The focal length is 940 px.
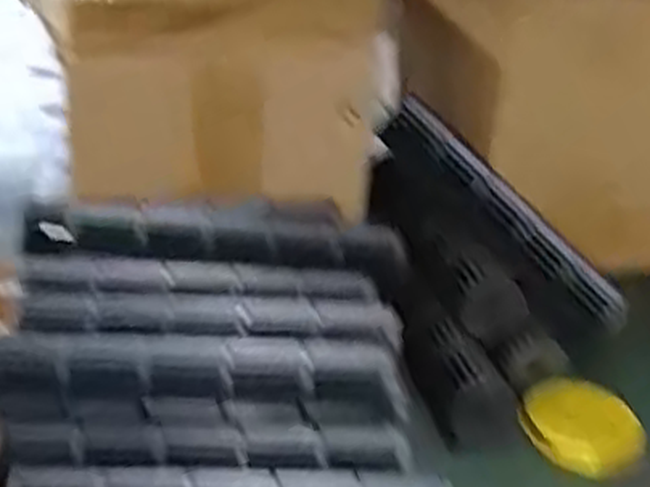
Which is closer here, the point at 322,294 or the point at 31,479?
the point at 31,479

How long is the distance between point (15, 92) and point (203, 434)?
105.1 cm

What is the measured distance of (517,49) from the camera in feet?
2.226

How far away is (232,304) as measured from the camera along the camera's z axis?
0.574m

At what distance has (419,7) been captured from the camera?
838mm

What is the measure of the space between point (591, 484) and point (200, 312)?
0.851 ft

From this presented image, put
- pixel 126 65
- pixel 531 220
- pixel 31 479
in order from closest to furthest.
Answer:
pixel 31 479, pixel 126 65, pixel 531 220

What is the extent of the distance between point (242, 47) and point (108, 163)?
0.145m

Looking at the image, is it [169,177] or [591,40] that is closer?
[591,40]

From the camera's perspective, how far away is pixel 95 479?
1.593 feet

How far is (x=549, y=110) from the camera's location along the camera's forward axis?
0.702 meters

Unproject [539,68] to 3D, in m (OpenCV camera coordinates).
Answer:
(0.154, -0.126, 0.678)

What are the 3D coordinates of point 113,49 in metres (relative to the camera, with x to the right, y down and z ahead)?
(-0.142, -0.131, 0.625)

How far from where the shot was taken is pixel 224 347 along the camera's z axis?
53.1cm

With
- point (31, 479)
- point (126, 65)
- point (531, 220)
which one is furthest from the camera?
point (531, 220)

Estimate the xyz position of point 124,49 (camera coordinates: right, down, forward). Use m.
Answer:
(-0.136, -0.132, 0.631)

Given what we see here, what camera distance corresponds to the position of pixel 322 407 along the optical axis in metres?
0.545

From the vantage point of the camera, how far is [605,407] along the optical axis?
0.629 metres

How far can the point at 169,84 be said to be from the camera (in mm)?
680

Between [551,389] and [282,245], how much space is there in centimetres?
20.3

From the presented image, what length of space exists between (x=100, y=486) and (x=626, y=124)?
479 mm

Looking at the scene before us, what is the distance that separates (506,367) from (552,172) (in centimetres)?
18.9

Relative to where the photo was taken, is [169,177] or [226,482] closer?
[226,482]
